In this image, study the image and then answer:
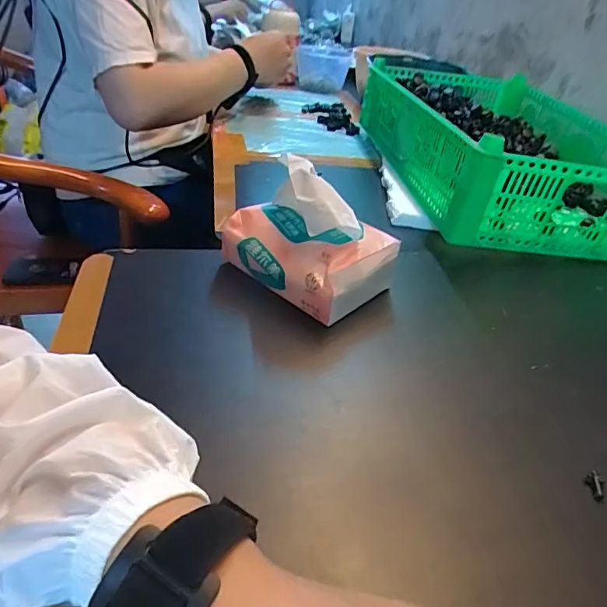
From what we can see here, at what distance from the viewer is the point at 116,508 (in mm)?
189

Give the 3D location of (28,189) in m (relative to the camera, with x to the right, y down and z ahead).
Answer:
(-0.503, -0.208, 0.874)

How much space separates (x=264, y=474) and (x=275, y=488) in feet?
0.033

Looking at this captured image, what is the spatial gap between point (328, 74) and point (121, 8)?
680 mm

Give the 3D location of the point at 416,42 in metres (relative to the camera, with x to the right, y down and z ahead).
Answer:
(0.337, -0.777, 1.424)

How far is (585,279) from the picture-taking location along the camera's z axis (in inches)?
20.07

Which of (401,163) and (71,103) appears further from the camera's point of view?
(71,103)

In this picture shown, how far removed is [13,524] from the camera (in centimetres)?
18.8

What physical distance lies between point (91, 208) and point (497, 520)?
0.837 metres

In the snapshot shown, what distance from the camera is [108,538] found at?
0.183 metres

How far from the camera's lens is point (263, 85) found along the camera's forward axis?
93.8 cm

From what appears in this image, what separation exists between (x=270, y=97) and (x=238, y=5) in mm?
805

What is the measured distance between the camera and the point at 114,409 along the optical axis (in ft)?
0.764

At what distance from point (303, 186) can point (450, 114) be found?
42.2cm

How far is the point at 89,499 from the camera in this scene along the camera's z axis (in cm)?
19.4

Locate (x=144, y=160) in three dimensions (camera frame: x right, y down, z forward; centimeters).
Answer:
(-28.4, -25.4, 85.2)

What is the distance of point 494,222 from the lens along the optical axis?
509mm

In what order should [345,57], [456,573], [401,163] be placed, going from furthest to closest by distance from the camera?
1. [345,57]
2. [401,163]
3. [456,573]

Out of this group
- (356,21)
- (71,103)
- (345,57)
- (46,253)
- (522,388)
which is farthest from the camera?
(356,21)

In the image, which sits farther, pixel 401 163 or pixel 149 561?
pixel 401 163

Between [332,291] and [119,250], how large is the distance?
0.710 feet

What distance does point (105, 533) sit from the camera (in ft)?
0.603

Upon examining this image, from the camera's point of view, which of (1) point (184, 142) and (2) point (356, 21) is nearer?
(1) point (184, 142)
